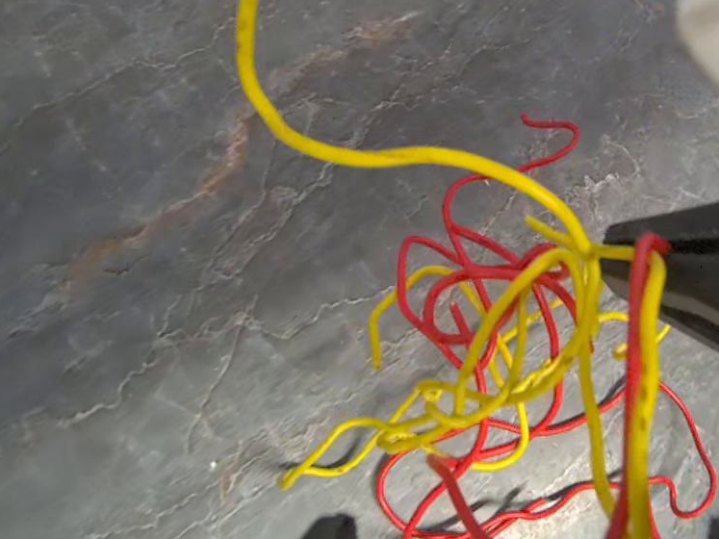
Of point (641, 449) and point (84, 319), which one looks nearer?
point (641, 449)

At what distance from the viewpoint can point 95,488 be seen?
25.3 centimetres

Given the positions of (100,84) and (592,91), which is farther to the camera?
(592,91)

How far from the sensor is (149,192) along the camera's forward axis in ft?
0.878

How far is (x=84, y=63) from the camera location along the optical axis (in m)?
0.268

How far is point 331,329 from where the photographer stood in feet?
0.897

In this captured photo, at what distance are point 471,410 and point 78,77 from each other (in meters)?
0.191

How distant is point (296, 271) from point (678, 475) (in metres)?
0.198

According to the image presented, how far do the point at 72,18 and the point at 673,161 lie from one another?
277 mm

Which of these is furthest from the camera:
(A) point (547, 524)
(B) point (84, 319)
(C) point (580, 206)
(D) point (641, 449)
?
(C) point (580, 206)

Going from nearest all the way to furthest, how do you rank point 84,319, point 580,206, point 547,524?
point 84,319 → point 547,524 → point 580,206

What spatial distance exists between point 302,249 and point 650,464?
18.4 centimetres

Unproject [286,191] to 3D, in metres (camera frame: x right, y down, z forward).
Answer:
(-0.026, -0.031, 0.277)

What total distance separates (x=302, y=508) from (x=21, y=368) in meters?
0.104

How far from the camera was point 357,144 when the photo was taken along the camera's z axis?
285 mm

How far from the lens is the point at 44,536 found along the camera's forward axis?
9.83 inches

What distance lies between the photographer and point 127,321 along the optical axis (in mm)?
261

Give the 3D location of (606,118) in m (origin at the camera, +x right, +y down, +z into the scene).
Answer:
(0.128, -0.072, 0.312)

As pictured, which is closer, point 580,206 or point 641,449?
point 641,449

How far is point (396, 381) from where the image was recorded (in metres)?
0.276

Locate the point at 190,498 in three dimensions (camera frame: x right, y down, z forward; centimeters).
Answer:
(-5.4, 7.2, 25.8)

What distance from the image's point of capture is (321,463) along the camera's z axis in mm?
267

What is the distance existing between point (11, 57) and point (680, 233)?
0.242 m
